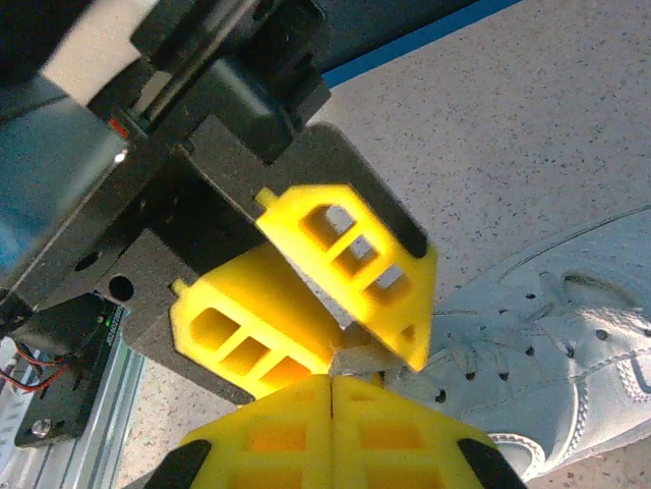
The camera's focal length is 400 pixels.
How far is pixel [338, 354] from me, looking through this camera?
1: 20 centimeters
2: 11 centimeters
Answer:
2
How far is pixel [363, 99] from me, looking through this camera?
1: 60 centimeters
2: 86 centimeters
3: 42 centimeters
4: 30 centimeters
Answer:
3
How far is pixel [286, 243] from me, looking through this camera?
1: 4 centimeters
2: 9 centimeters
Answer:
2
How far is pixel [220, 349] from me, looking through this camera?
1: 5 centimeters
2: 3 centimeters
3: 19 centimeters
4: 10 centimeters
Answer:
4
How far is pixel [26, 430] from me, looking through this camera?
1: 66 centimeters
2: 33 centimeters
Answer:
2
